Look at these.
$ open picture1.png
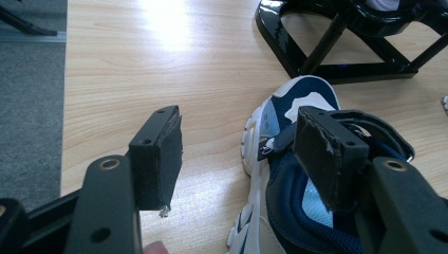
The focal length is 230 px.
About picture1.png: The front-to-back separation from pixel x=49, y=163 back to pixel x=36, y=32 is 276 mm.
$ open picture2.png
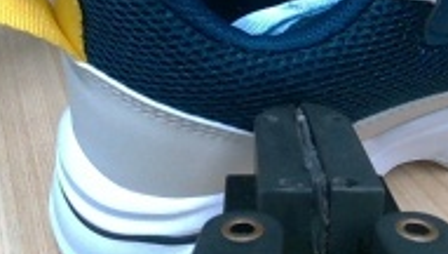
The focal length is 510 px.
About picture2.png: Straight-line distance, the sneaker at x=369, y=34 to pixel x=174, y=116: 50 mm.
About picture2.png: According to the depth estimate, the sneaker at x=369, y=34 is 117 mm from the camera.
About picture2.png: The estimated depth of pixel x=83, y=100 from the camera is 130 mm.
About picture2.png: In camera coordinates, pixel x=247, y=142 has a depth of 109 mm.
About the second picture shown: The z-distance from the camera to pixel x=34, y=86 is 227 mm.
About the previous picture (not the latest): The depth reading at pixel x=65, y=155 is 173 mm.
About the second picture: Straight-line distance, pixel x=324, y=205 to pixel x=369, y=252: 10 mm.
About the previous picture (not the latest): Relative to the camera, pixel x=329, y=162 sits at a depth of 78 mm.
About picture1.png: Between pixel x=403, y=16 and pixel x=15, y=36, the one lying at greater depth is pixel x=15, y=36.
